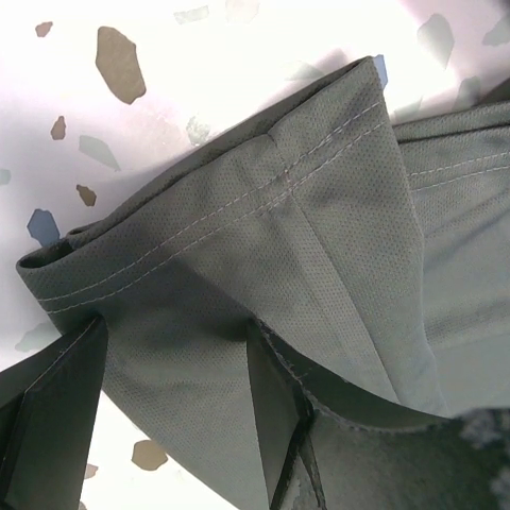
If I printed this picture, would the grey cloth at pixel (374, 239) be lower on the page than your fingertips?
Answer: No.
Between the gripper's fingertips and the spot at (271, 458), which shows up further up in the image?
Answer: The gripper's fingertips are further up in the image.
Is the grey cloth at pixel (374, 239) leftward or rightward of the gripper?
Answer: Pretty sure it's right.
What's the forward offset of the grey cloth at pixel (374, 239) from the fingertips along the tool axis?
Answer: 28 millimeters more.
